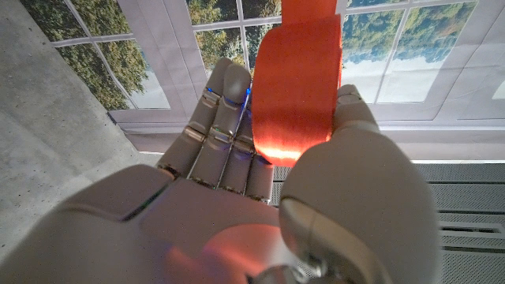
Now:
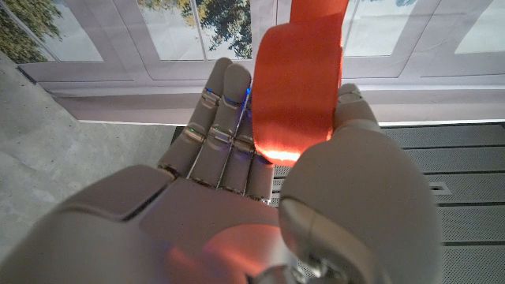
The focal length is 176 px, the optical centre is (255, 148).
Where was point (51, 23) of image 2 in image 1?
[139, 83]
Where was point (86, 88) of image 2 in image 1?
[152, 127]
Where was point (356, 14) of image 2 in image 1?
[387, 70]
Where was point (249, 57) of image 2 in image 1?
hidden
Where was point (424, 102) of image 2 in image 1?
[464, 142]
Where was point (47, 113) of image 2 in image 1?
[117, 145]
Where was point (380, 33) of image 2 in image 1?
[412, 84]
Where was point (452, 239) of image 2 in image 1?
out of view
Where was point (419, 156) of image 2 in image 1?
[464, 192]
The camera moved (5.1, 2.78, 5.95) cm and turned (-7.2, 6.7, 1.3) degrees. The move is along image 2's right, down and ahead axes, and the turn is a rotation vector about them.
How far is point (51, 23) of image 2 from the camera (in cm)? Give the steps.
Same point in image 1: (139, 83)
Lens distortion: small, but non-square pixels can throw off triangulation
Depth ≈ 39.3 cm
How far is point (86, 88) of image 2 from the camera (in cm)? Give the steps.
Same point in image 1: (152, 127)
Lens distortion: small, but non-square pixels can throw off triangulation
Depth ≈ 52.5 cm
